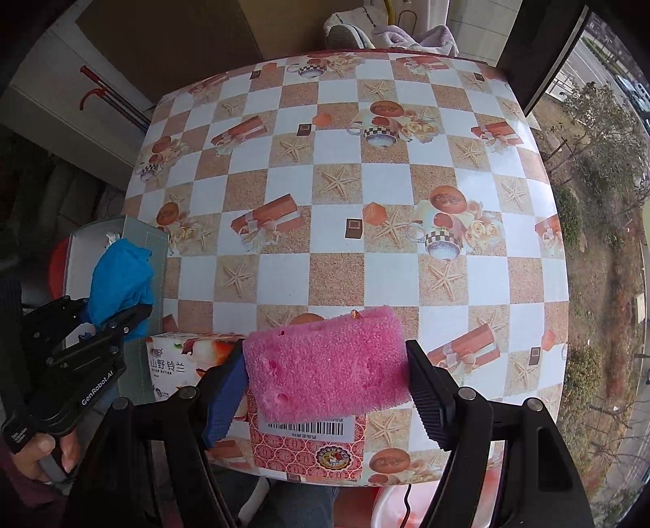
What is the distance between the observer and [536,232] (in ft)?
0.877

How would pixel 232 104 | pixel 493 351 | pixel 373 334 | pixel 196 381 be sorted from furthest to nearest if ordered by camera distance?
1. pixel 232 104
2. pixel 493 351
3. pixel 196 381
4. pixel 373 334

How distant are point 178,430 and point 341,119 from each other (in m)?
0.399

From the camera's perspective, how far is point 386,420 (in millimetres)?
268

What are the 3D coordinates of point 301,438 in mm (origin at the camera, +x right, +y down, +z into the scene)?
(-17, 103, 135)

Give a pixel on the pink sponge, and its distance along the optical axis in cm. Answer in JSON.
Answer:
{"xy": [329, 366], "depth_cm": 10.1}

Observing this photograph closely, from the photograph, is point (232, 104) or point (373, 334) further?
point (232, 104)

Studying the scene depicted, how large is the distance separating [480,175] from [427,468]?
0.413 meters

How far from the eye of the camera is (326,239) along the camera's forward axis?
1.004 ft

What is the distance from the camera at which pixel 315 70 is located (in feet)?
1.125

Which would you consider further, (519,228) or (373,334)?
(519,228)

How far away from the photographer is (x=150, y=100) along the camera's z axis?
66.3 centimetres

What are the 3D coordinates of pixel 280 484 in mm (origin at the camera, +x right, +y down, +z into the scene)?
(-90, 398, 355)

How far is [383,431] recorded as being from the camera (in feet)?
0.868

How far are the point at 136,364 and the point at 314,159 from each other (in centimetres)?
38.0

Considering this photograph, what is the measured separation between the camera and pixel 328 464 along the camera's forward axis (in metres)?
0.131

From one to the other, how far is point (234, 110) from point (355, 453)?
1.655 ft

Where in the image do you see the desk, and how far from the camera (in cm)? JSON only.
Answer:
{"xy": [365, 195], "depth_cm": 30.7}

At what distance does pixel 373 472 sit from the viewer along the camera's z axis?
0.820ft
